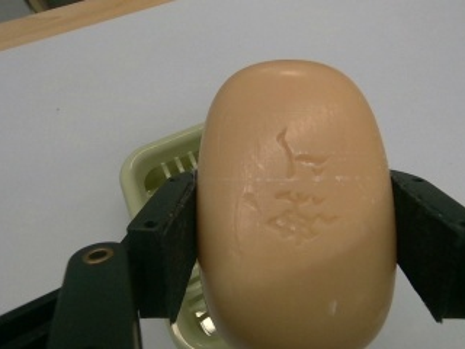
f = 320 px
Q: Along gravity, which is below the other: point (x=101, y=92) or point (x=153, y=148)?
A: point (x=101, y=92)
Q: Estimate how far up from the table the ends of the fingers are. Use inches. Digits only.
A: 3.3
